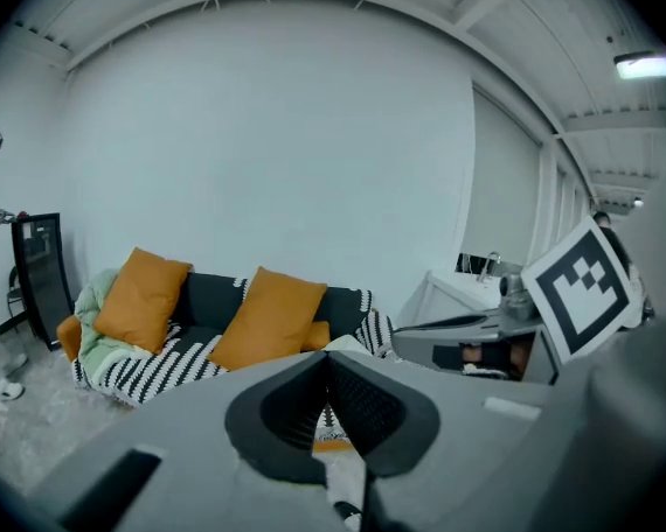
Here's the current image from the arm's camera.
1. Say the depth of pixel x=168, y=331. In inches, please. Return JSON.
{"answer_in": 28.1}
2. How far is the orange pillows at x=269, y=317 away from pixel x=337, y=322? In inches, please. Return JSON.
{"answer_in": 16.8}
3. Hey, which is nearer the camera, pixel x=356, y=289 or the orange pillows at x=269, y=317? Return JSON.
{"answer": "orange pillows at x=269, y=317"}
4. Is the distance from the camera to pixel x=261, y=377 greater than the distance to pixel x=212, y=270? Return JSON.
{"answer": false}
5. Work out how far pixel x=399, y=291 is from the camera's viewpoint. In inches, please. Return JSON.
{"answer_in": 45.0}
